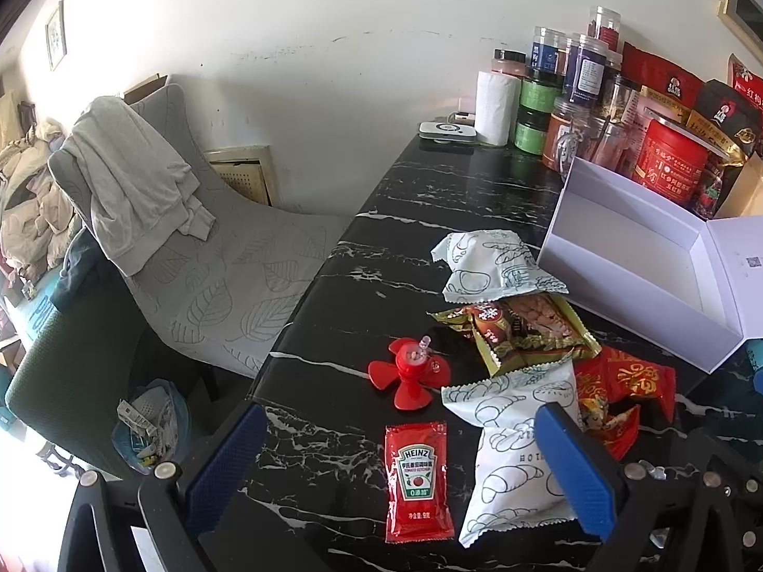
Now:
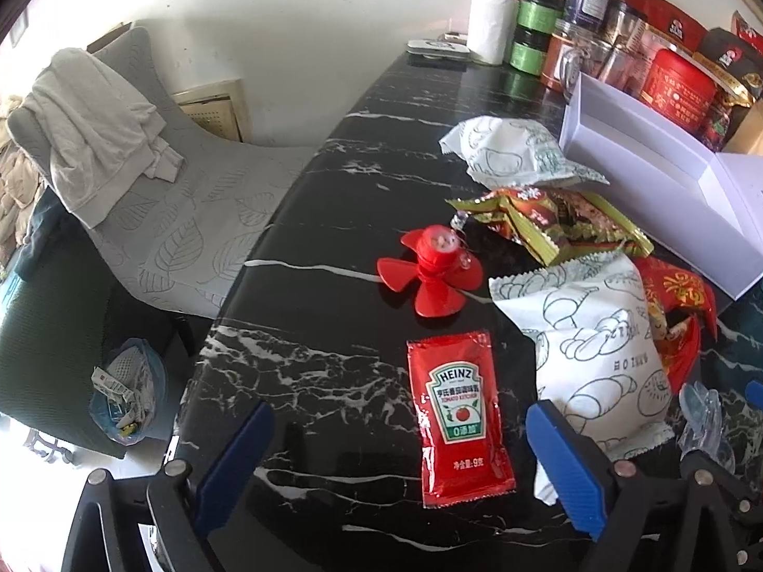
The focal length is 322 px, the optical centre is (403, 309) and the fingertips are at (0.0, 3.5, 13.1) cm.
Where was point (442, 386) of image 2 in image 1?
[405, 461]
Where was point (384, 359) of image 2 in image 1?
[368, 438]
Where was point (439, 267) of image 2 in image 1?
[412, 374]
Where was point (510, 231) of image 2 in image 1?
[475, 341]
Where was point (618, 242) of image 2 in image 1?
[567, 348]
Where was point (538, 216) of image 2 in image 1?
[491, 335]
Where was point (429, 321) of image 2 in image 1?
[404, 412]
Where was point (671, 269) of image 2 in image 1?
[629, 360]
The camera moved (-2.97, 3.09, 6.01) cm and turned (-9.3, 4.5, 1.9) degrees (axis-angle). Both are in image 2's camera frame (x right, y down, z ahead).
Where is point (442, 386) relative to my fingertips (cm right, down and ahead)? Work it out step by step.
Match in image 1: (405, 461)
Lens distortion: small
With the camera's turn undone = (405, 461) rotated by (9.3, -4.5, -1.9) degrees = (384, 402)
Shift in x = 384 - 442 = -58 px
Pixels from centre = 384 - 403 = -19 px
Depth = (focal length * move right - pixels from centre * move ahead) / shift = (322 * (-2.97) - (-19) * 6.01) / (-58) = (-956.34 - (-114.19)) / (-58) = -842.15 / (-58) = 14.5 cm
Right of the camera = (x - centre x) * depth / focal length = (442 - 403) * 14.5 / 322 = 1.8 cm
Down from the camera = (y - centre y) * depth / focal length = (386 - 309) * 14.5 / 322 = 3.5 cm
From the fingertips = (right, down, depth) - fingertips = (1.8, 3.5, 14.5) - (0.0, 3.5, 13.1) = (1.8, 0.0, 1.4) cm
Between the fingers? maybe
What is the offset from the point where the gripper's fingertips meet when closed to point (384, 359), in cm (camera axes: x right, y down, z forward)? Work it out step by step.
Match in image 1: (368, 438)
Lens distortion: small
With the camera's turn undone = (368, 438) rotated by (9.3, -4.5, -1.9) degrees = (348, 383)
Shift in x = 348 - 384 = -36 px
Pixels from centre = 348 - 403 = -55 px
Depth = (focal length * move right - pixels from centre * move ahead) / shift = (322 * (-2.97) - (-55) * 6.01) / (-36) = (-956.34 - (-330.55)) / (-36) = -625.79 / (-36) = 17.4 cm
Right of the camera = (x - centre x) * depth / focal length = (384 - 403) * 17.4 / 322 = -1.0 cm
Down from the camera = (y - centre y) * depth / focal length = (359 - 309) * 17.4 / 322 = 2.7 cm
From the fingertips = (right, down, depth) - fingertips = (-1.0, 2.7, 17.4) - (0.0, 3.5, 13.1) = (-1.0, -0.8, 4.3) cm
Between the fingers? no
